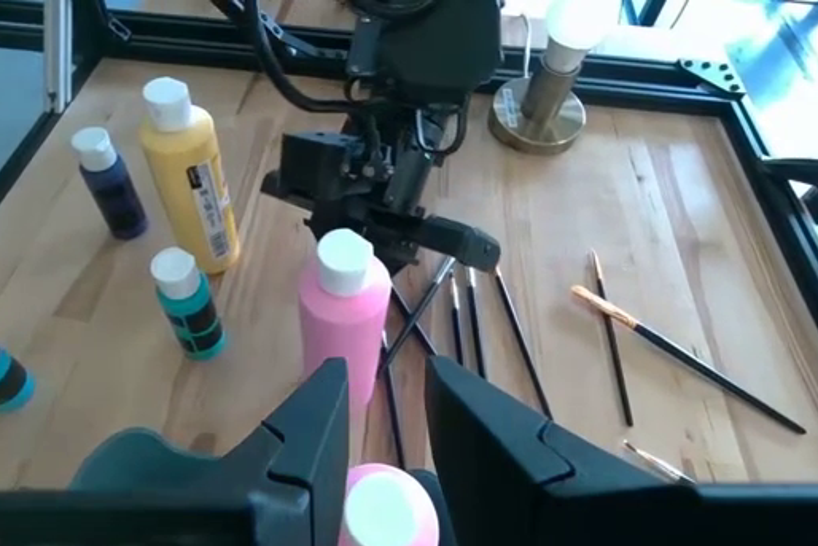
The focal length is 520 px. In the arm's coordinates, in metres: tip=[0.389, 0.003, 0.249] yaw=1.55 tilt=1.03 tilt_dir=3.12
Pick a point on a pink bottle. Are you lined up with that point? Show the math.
Pink bottle: pixel (344, 279)
Where the gripper would land if lowered vertically: (374, 499)
Offset right in the picture ≈ -0.011 m
Offset up in the picture ≈ 0.098 m
Picture right, in the arm's axes = (cos(yaw), sin(yaw)) = (cos(1.55), sin(1.55)) = (0.021, 1.000)
Picture up, in the arm's axes = (-sin(yaw), cos(yaw)) = (-1.000, 0.021)
Move = offset right · picture right + offset up · picture up = -0.011 · (0.021, 1.000) + 0.098 · (-1.000, 0.021) = (-0.098, -0.009) m
New position = tip + move = (0.389, 0.003) + (-0.098, -0.009) = (0.291, -0.006) m
Distance to move = √((-0.098)² + (-0.009)²) = 0.098 m
Lined up (within 0.02 m)? 0.098 ≥ 0.02, so no
